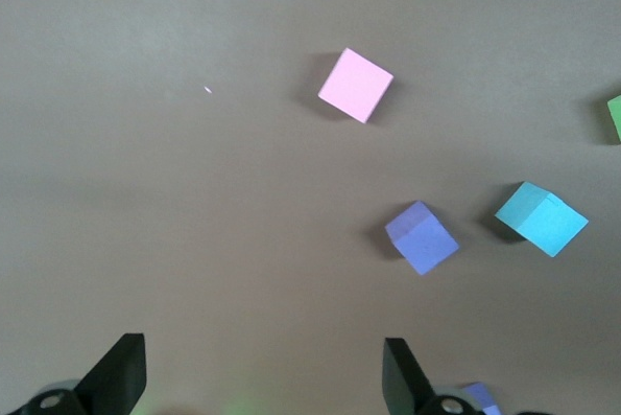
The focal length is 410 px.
- After the wrist spins the camera 360 degrees about its viewing axis, where does the purple block seen at (418, 235) appear, left or right?
- Right.
- Exchanging the light blue cube seen at (533, 212) with the purple block seen at (418, 235), does the purple block seen at (418, 235) travel toward the image's left or right side?
- Right.
